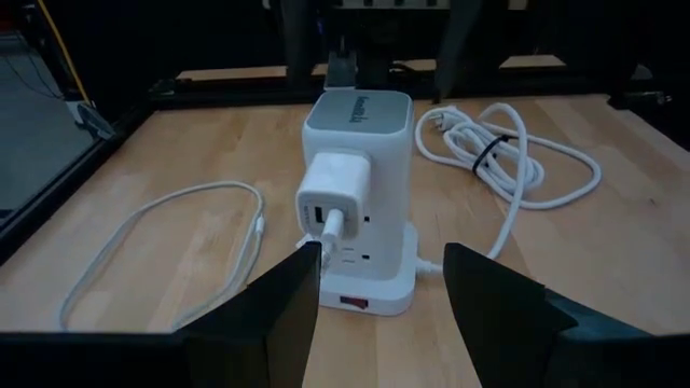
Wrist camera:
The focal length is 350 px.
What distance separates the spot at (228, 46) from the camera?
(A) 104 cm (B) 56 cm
(A)
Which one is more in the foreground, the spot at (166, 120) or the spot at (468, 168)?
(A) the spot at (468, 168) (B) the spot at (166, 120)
(A)
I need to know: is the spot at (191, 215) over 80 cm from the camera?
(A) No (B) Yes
(A)
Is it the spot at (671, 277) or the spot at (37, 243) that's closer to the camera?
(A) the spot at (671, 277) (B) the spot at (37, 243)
(A)
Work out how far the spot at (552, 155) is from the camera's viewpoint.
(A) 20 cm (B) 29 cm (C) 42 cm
(C)
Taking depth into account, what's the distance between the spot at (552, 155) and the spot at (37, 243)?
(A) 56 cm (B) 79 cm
(A)
